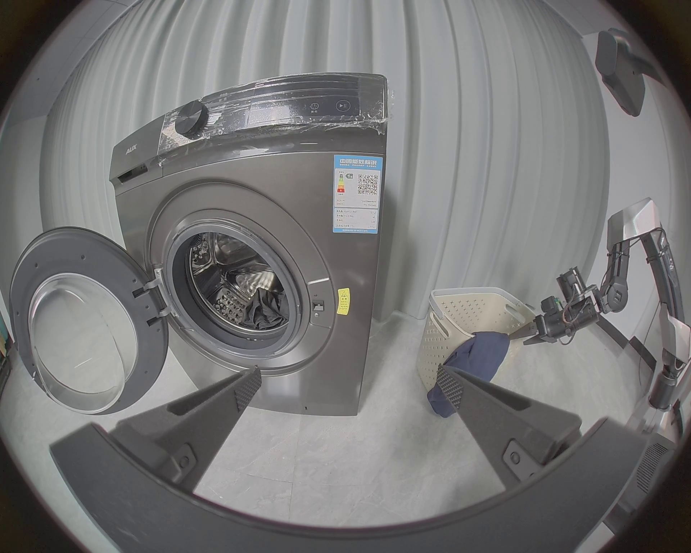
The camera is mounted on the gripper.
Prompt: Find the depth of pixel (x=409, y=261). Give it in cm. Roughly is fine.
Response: 92

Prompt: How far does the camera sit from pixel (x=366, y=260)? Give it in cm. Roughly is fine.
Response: 29

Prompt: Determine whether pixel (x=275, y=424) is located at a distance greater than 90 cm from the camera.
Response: No.

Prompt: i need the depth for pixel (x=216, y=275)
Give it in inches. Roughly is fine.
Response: 23

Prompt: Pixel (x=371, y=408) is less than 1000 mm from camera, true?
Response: Yes.

